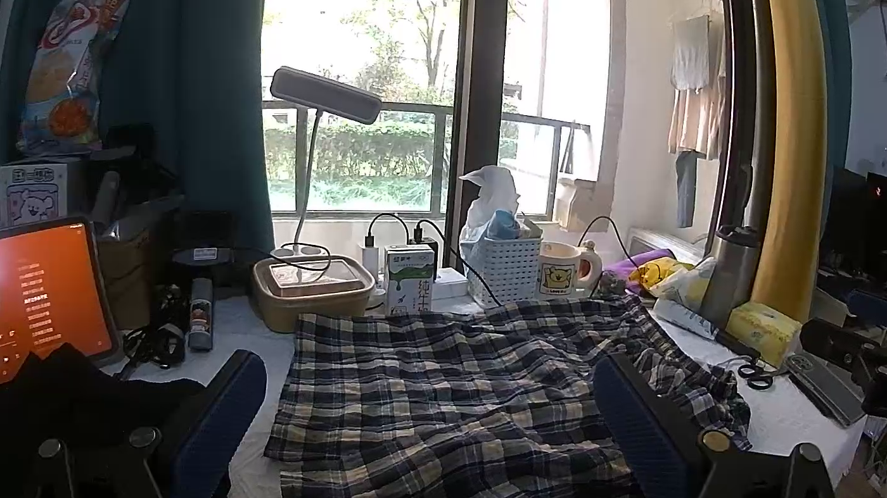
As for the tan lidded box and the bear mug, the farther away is the bear mug.
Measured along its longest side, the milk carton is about 9.9 cm.
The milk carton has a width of 6.4 cm.
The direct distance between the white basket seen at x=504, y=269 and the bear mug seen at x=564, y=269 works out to 13.0 cm.
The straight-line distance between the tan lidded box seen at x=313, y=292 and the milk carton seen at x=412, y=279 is 13.3 cm.
